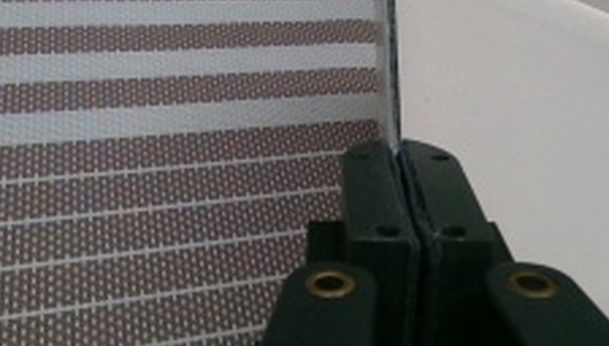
Input: Looking at this photo, would you say pixel [355, 120] is nearer to the camera than pixel [594, 166]? Answer yes or no.
Output: no
Input: How far away from the viewer does pixel [190, 168] sit? Measure in centimetres. Digits only.
Output: 17.4
Input: How far from pixel [244, 331] is pixel [534, 55]? Measure in centimetres. Digits only.
Output: 11.9
Input: Tell me which of pixel [431, 28] and pixel [418, 198] is more distant from the lens.
Output: pixel [431, 28]
Input: Given pixel [534, 55] and pixel [244, 331], return the one farther from the camera.
Output: pixel [534, 55]
Input: I need the actual distance from pixel [355, 120] to pixel [594, 166], not the on-screen one. Measure in centimetres. Digits only.
Output: 7.4
